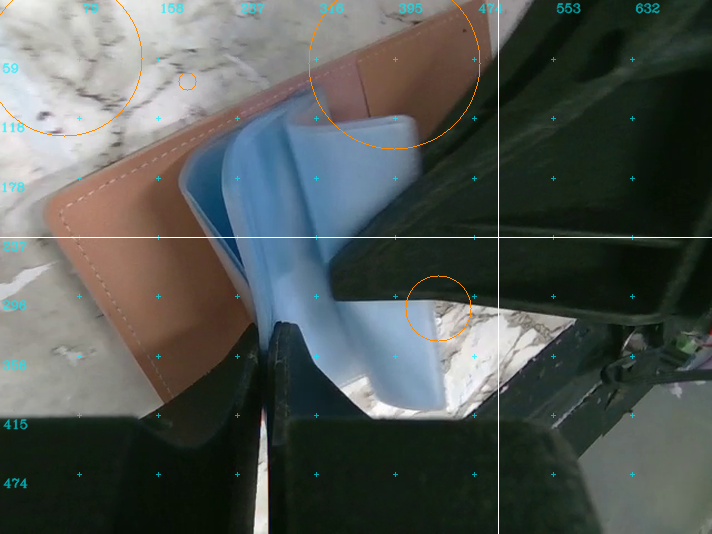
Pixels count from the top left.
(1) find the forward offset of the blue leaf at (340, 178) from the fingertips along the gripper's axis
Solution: 0.6 in
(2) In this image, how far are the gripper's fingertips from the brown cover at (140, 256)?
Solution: 1.8 in
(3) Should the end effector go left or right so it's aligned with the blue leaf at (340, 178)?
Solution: Right
